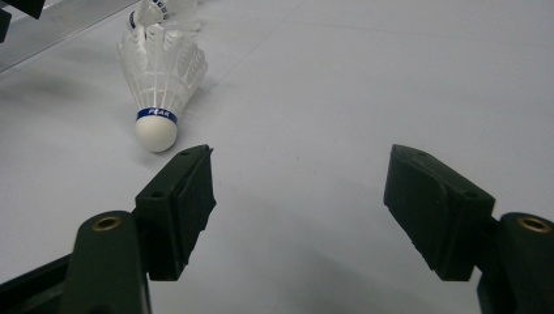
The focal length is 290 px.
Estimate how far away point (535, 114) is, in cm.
17.5
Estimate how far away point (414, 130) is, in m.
0.176
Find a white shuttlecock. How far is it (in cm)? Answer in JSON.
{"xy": [162, 58], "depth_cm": 18.6}
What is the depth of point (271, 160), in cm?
17.2
